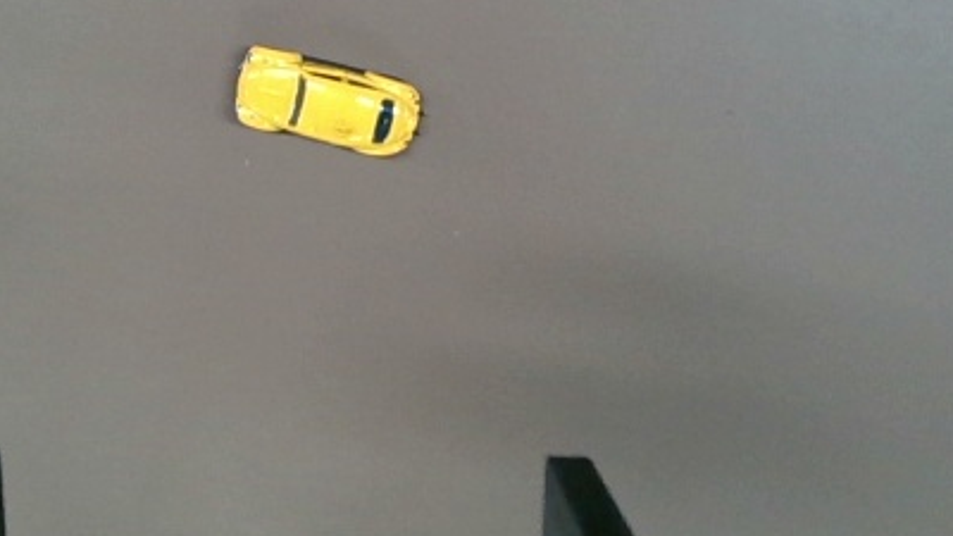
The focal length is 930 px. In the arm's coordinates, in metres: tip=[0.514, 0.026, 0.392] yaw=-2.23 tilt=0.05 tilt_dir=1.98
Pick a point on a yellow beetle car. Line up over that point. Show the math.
Yellow beetle car: pixel (327, 101)
Spot straight below the gripper: (333, 140)
Gap right in the picture ≈ -0.003 m
Gap up in the picture ≈ 0.023 m
Picture right, in the arm's axes = (cos(yaw), sin(yaw)) = (cos(-2.23), sin(-2.23)) = (-0.612, -0.790)
Picture up, in the arm's axes = (-sin(yaw), cos(yaw)) = (0.790, -0.612)
Move = gap right × picture right + gap up × picture up = -0.003 × (-0.612, -0.790) + 0.023 × (0.790, -0.612) = (0.020, -0.012) m
Goal = tip + move = (0.514, 0.026) + (0.020, -0.012) = (0.534, 0.014) m
Distance to move = √(0.020² + (-0.012)²) = 0.023 m
Lined up before the move (within 0.02 m)? 0.023 ≥ 0.02, so no
